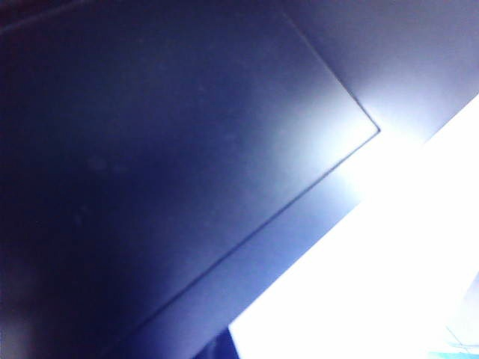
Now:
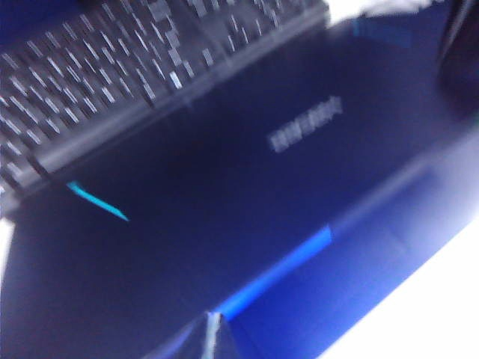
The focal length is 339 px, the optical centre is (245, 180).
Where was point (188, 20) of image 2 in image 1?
out of view
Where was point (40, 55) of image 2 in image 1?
out of view
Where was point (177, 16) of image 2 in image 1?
out of view
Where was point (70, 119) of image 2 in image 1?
out of view
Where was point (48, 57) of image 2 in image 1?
out of view
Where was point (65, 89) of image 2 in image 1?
out of view
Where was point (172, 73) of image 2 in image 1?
out of view
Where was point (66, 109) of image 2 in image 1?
out of view
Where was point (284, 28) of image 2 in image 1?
out of view
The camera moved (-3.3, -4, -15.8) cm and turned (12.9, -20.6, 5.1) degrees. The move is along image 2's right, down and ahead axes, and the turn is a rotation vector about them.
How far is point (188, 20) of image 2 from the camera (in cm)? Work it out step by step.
Match in image 1: out of view, so can't triangulate
Depth by eye ~ 36.4 cm
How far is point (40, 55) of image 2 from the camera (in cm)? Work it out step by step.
Match in image 1: out of view, so can't triangulate
Depth by eye ~ 33.3 cm
